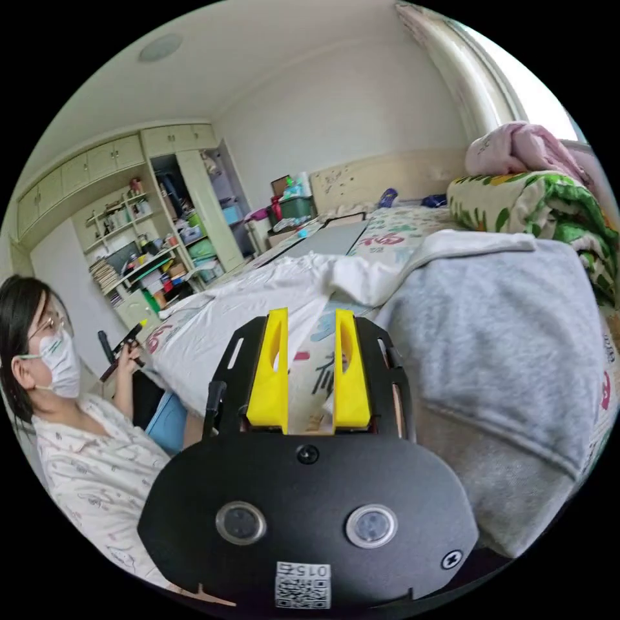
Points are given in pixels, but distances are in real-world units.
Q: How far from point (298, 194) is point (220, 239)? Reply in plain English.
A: Looks like 1.70 m.
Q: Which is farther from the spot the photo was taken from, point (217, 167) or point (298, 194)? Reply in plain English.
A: Point (217, 167) is farther.
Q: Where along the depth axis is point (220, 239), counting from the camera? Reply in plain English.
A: Close to 3.07 m.
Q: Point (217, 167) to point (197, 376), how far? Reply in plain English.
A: They're about 4.36 m apart.
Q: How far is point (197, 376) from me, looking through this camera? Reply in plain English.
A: Somewhere near 0.42 m.
